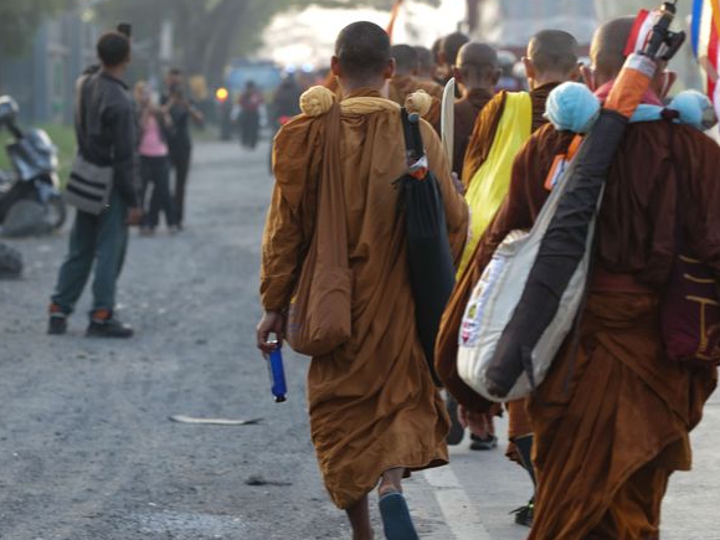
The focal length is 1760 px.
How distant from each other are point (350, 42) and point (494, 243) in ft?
5.23

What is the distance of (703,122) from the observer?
4184 millimetres

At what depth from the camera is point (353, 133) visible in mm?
5558

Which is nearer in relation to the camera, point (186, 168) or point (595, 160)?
point (595, 160)

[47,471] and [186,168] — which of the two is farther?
[186,168]

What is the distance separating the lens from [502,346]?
397cm

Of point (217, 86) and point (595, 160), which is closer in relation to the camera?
point (595, 160)

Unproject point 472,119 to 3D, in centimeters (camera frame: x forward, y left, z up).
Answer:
(778, -50, 66)

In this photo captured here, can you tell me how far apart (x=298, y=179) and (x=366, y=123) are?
11.4 inches

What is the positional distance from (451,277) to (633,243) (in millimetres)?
1576

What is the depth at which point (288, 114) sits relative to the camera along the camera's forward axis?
103 feet

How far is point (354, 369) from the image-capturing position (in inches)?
219

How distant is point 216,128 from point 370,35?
55.7 metres

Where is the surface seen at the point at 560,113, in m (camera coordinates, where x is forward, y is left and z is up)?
(4.11, -0.47, 0.36)

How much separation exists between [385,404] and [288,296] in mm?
461

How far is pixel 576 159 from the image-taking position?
407 centimetres

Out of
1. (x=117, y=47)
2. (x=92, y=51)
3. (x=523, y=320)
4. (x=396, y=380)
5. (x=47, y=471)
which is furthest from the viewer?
(x=92, y=51)

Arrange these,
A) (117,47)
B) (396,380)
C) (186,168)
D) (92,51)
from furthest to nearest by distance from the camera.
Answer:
(92,51), (186,168), (117,47), (396,380)

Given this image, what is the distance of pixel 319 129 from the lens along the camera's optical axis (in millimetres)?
5498

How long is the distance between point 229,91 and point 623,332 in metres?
52.4

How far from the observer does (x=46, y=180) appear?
58.9ft

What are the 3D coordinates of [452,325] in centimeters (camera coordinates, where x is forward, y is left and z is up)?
(436, -23, -14)

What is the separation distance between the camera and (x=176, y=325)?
11.8 metres
